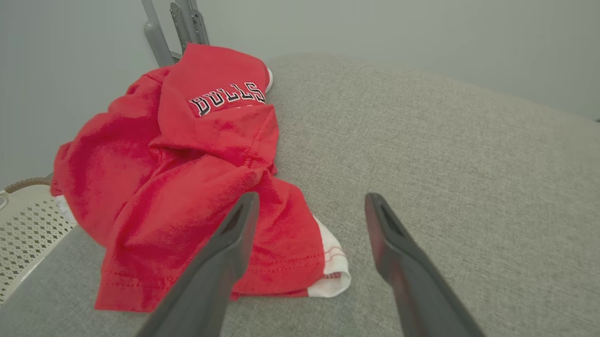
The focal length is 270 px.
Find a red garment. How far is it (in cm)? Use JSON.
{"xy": [159, 165], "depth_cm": 18.7}
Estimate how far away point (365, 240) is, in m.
0.166
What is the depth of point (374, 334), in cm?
13.5
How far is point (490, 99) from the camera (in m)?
0.264
